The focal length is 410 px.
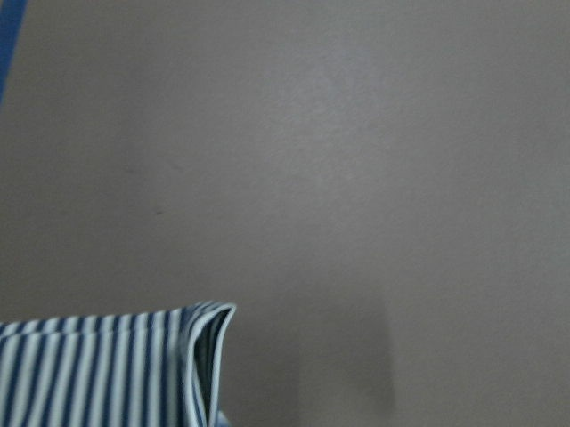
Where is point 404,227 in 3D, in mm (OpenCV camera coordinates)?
(57, 7, 196)

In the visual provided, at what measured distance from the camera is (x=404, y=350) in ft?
0.59

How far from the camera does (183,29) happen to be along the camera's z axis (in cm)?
20.0

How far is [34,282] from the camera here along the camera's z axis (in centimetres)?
15.7

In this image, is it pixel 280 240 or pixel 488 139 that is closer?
pixel 280 240

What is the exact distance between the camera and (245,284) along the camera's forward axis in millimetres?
173

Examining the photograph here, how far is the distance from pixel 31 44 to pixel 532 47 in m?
0.27

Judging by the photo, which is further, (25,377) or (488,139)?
(488,139)

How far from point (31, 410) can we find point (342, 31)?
21.6 centimetres

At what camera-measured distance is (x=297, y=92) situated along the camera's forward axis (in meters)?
0.20

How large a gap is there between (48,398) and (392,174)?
168mm

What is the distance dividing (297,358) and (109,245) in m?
0.09

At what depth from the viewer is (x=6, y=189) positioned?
16.4cm

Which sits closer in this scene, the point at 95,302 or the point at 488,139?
the point at 95,302

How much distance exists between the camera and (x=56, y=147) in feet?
0.56

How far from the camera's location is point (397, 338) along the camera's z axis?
181mm

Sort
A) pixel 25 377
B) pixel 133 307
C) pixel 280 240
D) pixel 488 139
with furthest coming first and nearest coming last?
1. pixel 488 139
2. pixel 280 240
3. pixel 133 307
4. pixel 25 377

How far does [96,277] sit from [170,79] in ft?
0.31

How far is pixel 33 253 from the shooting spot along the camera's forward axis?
160mm

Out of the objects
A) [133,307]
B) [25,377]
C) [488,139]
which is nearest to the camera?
[25,377]

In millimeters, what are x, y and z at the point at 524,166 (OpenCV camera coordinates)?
(128, -24, 221)

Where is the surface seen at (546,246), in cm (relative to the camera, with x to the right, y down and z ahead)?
(13.3, 1.8, 21.0)
